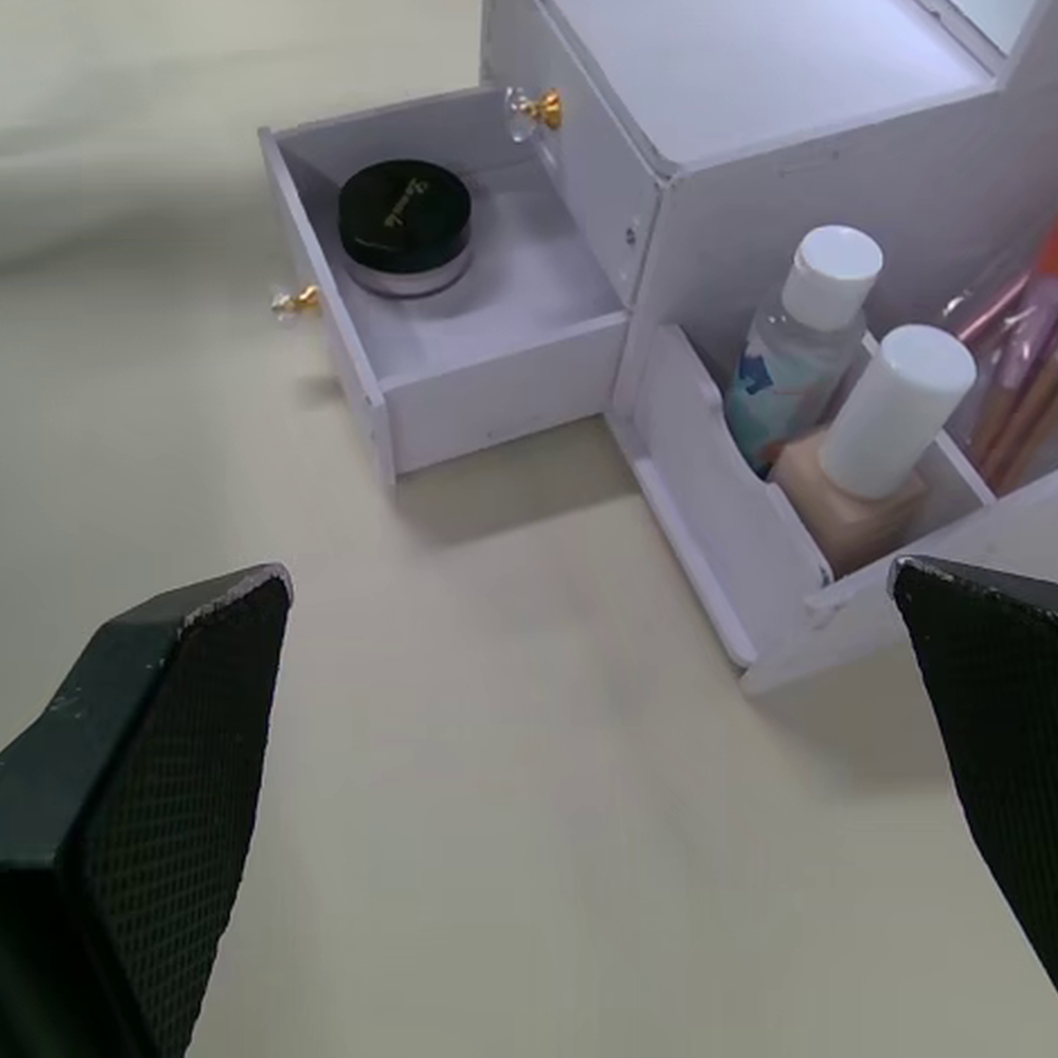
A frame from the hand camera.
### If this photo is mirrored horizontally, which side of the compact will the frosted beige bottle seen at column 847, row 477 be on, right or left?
left

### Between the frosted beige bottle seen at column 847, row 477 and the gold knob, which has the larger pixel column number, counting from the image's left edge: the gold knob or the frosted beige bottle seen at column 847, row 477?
the frosted beige bottle

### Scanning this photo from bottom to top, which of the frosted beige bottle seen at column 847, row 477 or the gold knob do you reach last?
the gold knob

